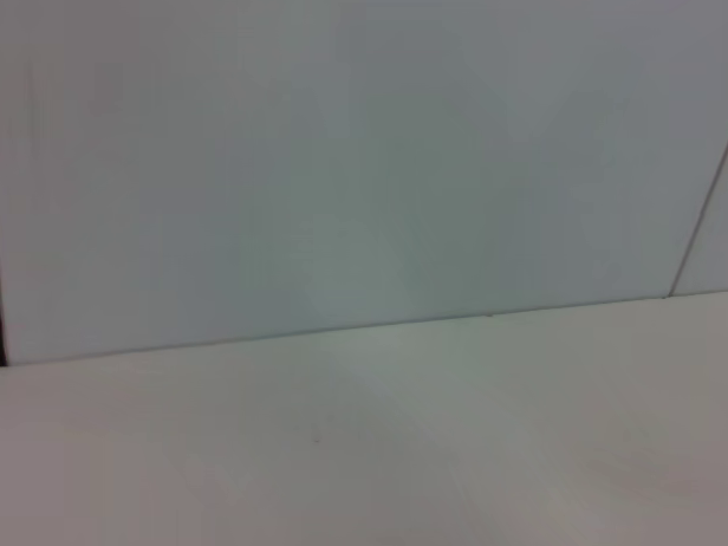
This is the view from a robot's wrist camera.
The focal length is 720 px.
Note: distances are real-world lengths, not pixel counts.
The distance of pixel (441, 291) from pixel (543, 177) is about 8 cm.
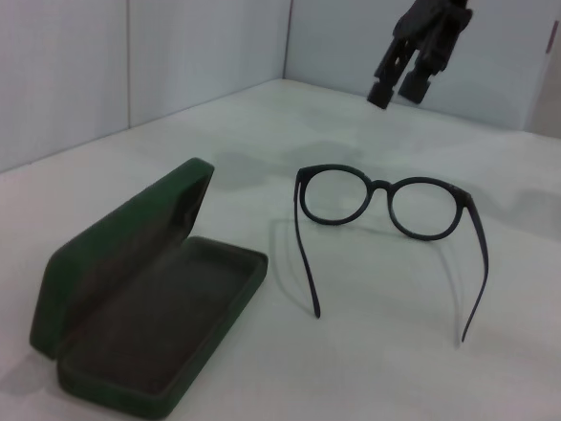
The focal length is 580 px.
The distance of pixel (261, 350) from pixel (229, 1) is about 56 cm.
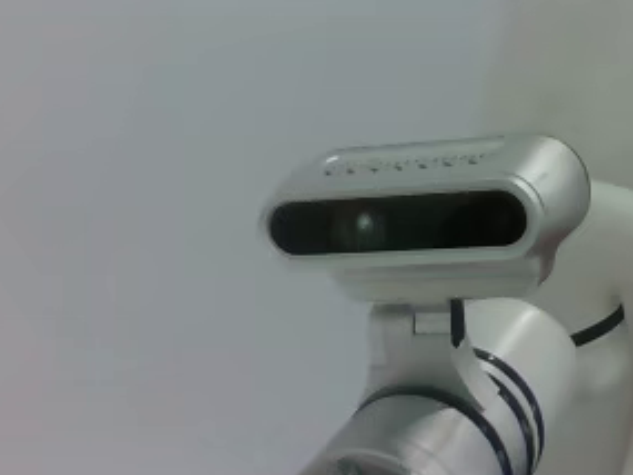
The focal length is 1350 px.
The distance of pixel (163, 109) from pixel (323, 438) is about 20 cm.
